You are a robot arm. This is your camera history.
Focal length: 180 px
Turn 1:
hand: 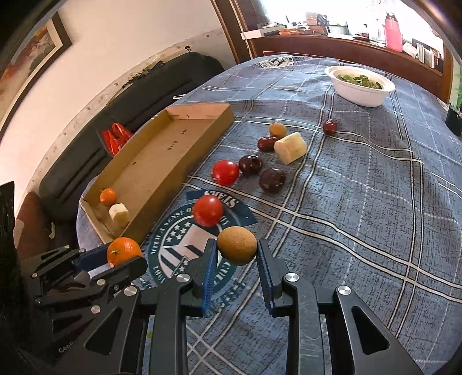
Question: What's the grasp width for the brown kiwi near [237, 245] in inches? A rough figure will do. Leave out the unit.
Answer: 1

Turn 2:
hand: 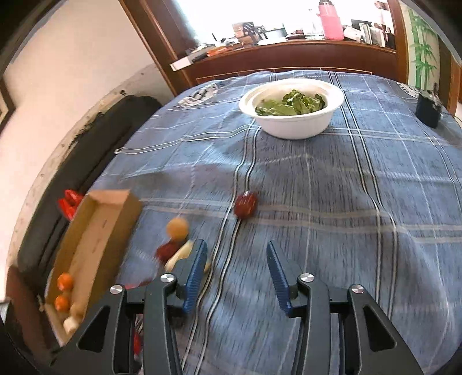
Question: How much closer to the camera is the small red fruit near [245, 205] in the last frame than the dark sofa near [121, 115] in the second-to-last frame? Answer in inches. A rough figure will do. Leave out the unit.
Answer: 30

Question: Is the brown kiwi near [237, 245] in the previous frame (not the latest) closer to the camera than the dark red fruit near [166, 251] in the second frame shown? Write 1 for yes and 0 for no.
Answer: 1

